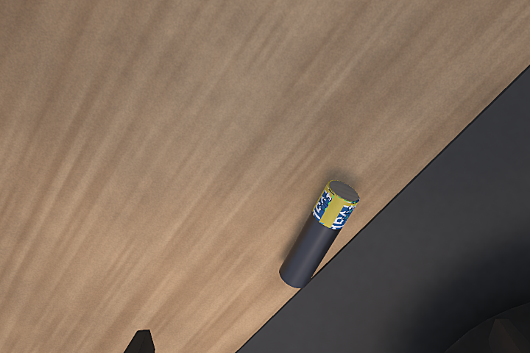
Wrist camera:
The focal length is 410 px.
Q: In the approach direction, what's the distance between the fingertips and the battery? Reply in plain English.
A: Roughly 51 millimetres.
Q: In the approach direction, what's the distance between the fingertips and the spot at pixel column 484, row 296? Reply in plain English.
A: That'd be 61 millimetres.
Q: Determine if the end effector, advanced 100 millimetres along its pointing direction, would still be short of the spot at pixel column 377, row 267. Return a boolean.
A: false
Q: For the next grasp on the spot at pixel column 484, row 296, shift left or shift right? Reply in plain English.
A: Right, that's it.
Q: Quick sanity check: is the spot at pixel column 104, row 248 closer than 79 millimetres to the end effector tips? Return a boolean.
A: false
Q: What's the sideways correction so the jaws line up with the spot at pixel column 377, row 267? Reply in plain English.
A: Looks like 32 millimetres right.
